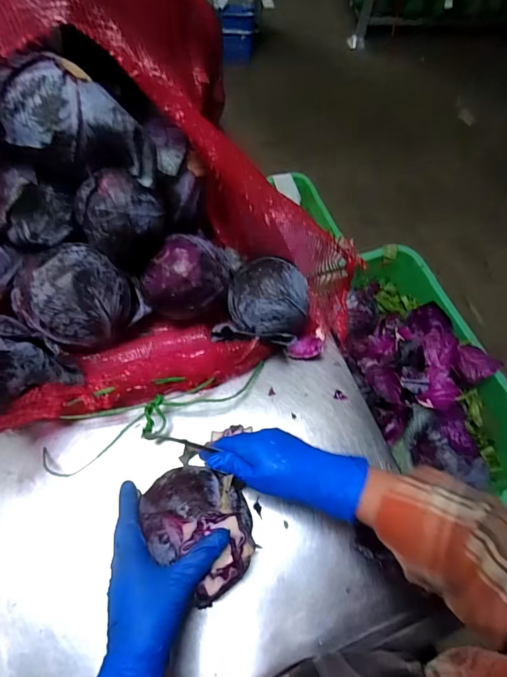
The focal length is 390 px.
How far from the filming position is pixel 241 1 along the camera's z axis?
182.7 centimetres

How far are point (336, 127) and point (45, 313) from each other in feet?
5.74

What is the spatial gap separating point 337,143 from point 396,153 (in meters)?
0.27

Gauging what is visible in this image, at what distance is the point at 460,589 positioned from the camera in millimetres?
301

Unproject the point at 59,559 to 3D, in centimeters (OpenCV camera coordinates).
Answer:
(-22.3, 25.4, 44.3)

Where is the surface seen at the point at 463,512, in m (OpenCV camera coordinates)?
(0.171, 0.141, 0.313)

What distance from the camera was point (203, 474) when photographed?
0.40 metres

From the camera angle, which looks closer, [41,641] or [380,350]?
[41,641]

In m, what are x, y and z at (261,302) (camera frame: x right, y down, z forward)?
(0.010, -0.045, 0.489)

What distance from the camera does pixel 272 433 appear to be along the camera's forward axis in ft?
1.35

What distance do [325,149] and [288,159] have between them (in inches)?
7.00

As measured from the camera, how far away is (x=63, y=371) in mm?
483

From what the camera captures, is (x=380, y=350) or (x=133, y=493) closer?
(x=133, y=493)

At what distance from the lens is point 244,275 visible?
51.1 centimetres

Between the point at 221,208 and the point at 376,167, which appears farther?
the point at 376,167

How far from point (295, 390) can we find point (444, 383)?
39.6 cm

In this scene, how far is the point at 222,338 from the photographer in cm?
56.6

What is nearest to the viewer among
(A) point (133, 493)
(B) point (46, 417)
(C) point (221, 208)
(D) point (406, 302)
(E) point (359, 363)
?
(A) point (133, 493)

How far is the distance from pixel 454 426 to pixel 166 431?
23.98 inches

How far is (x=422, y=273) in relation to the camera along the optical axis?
92.2cm

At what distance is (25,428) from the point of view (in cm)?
50.2

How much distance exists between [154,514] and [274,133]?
1884mm

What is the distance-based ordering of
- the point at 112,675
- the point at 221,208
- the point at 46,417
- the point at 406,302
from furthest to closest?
the point at 406,302, the point at 221,208, the point at 46,417, the point at 112,675
